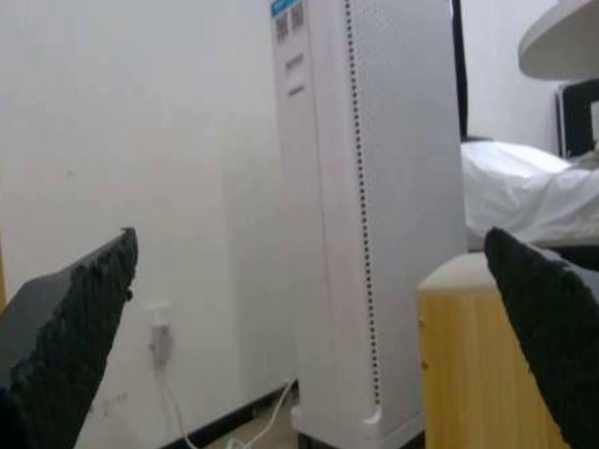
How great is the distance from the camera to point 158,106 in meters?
1.347

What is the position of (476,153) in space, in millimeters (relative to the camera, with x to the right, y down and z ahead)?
(849, -254, 2109)

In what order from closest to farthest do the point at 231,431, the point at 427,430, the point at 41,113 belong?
1. the point at 427,430
2. the point at 41,113
3. the point at 231,431

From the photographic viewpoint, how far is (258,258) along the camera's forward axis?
1.607 metres

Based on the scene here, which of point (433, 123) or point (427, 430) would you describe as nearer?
point (427, 430)

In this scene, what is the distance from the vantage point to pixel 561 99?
4.139 metres

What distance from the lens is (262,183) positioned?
163.2 cm

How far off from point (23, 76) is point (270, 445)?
3.501ft

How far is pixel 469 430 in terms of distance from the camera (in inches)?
31.54

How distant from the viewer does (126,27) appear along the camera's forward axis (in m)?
1.283

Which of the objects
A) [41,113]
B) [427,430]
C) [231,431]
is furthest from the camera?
[231,431]

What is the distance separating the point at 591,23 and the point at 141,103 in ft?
3.704

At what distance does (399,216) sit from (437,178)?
0.216 m

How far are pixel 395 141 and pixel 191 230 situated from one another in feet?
2.261

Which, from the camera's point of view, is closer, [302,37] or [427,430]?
[427,430]

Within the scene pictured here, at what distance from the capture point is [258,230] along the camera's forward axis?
161.2 cm

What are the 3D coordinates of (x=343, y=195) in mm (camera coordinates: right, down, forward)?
(111, -55, 1088)

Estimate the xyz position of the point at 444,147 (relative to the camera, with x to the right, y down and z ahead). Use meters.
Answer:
(0.442, -0.176, 1.336)

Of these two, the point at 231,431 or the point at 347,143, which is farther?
the point at 231,431

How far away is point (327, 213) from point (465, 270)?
371 mm

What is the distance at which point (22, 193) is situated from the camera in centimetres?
106.8

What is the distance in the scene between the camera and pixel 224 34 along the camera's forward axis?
1540 mm

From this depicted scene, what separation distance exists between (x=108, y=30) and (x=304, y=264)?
0.773 meters
